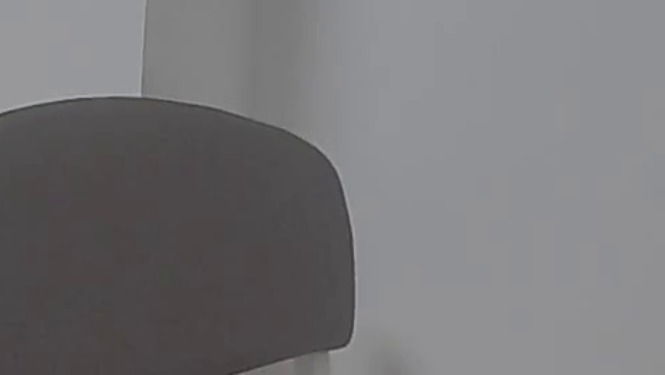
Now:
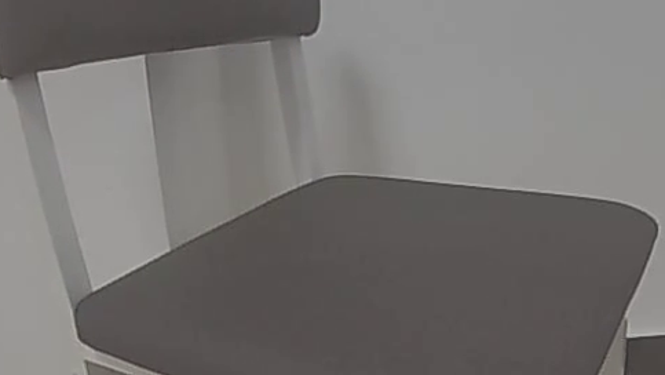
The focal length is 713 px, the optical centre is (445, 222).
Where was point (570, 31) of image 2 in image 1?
[643, 340]
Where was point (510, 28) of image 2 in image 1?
[574, 334]
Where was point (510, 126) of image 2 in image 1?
out of view
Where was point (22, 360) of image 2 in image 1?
out of view
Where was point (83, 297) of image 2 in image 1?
out of view
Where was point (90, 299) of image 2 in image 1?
out of view
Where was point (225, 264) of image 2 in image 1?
out of view
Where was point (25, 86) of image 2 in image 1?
out of view
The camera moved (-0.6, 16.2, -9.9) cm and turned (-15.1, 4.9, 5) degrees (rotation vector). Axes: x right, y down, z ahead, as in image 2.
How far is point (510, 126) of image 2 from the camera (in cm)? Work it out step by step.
Match in image 1: out of view, so can't triangulate
Depth by eye ~ 99.5 cm
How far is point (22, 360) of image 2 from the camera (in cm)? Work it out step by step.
Match in image 1: out of view, so can't triangulate
Depth by eye ~ 75.7 cm
